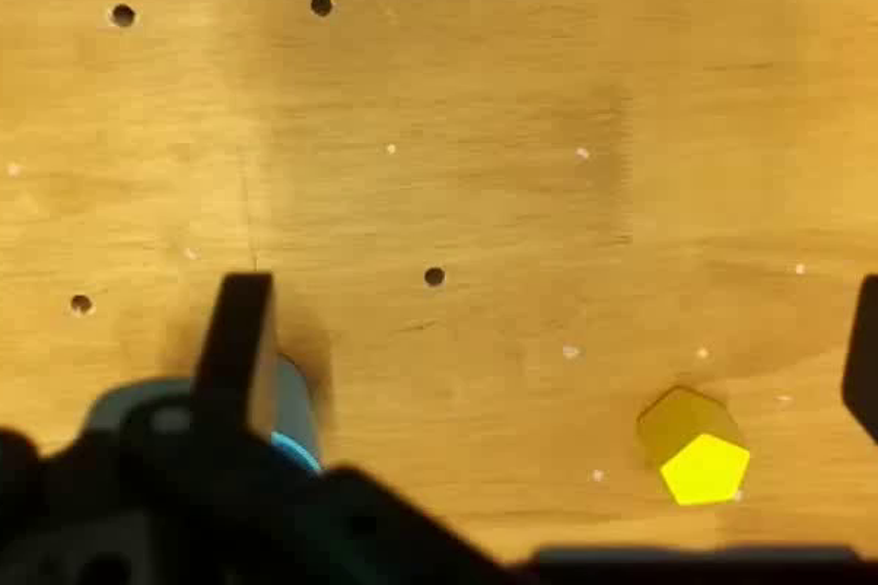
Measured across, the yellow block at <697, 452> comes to 4.3 centimetres.
